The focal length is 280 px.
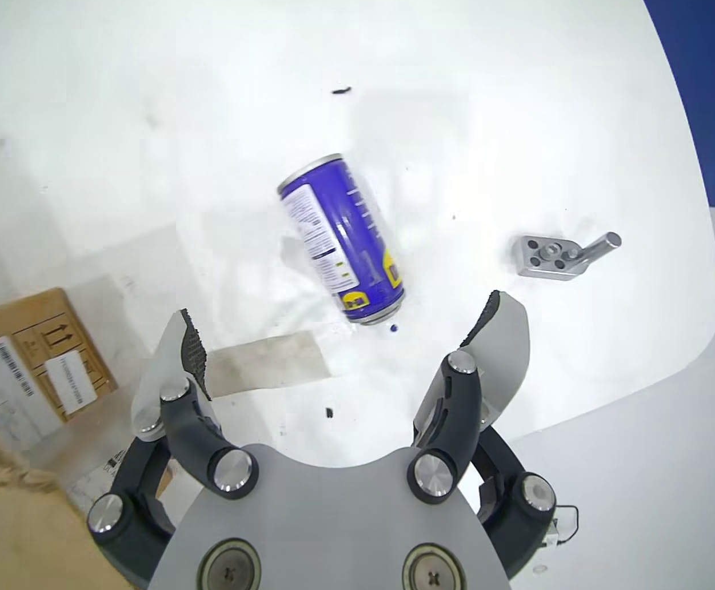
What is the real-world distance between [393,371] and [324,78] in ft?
0.709

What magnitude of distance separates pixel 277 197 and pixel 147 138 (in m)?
0.106

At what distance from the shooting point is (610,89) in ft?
0.500

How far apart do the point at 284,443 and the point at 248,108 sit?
28.4 cm

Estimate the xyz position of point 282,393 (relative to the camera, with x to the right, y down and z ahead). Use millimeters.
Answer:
(-71, 90, 247)

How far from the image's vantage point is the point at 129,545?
5.7 cm

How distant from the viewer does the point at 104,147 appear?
188mm

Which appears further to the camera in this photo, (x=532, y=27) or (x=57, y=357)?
(x=57, y=357)

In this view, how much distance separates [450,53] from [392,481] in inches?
8.39

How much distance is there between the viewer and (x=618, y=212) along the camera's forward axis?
17.6cm

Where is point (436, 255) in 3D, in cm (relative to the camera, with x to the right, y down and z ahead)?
(5.3, -2.7, 19.6)

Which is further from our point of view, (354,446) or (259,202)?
(354,446)

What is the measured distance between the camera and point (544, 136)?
166 mm

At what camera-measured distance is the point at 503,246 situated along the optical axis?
190 mm

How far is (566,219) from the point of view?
0.181 meters

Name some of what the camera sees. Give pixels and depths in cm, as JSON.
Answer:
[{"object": "blue spray can", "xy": [342, 238], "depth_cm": 14.9}]

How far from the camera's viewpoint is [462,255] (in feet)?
0.640

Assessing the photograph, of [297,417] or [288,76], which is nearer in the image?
[288,76]
